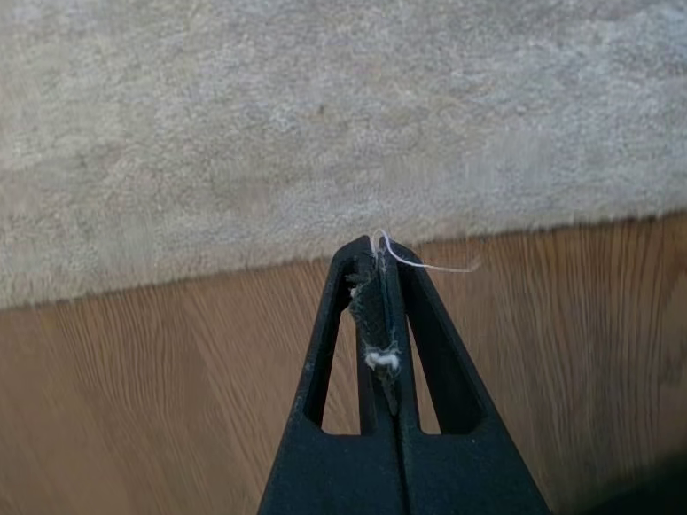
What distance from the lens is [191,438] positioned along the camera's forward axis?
21.77 inches

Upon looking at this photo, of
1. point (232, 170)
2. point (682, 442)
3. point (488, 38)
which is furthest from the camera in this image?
point (682, 442)

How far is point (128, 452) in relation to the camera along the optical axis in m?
0.568

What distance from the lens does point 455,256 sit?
1.496ft

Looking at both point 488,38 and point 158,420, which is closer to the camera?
point 488,38

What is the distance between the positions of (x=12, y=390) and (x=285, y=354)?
0.284 meters

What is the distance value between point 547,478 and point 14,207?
20.65 inches

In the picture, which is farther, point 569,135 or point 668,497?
point 668,497

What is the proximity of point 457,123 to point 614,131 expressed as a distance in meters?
0.103

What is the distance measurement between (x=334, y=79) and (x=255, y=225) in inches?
4.93

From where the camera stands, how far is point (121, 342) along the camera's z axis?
51.9 centimetres

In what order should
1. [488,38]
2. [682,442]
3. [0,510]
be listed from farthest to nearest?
[0,510]
[682,442]
[488,38]

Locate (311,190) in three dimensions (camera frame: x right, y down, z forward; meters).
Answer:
(-0.024, -0.050, 0.439)

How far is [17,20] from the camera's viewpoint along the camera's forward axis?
41.2 cm

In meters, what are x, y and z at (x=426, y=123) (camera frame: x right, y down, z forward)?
(0.058, -0.093, 0.413)

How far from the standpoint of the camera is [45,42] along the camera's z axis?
0.416 m

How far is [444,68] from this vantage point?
1.311 feet

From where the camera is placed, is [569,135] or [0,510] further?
[0,510]

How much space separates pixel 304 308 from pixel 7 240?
0.848 feet

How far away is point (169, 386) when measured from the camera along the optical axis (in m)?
0.531

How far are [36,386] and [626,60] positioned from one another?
568 mm

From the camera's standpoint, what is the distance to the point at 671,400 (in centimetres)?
49.4

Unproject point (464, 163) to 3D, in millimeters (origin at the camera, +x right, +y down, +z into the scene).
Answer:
(86, -66, 420)
